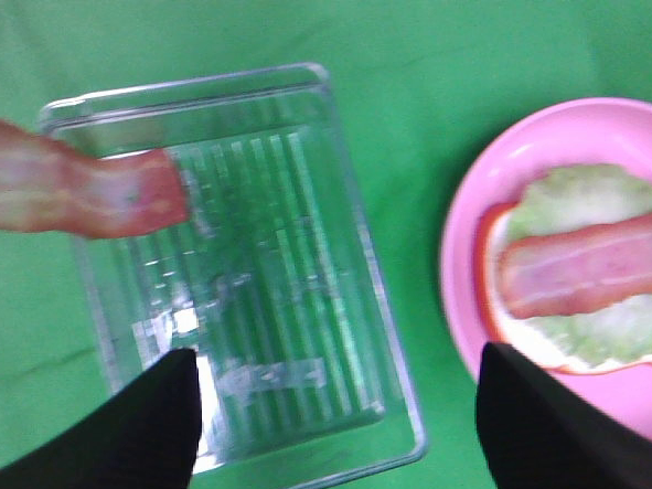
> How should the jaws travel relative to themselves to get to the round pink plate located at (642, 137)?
18.6 centimetres right / 1.3 centimetres up / 22.5 centimetres forward
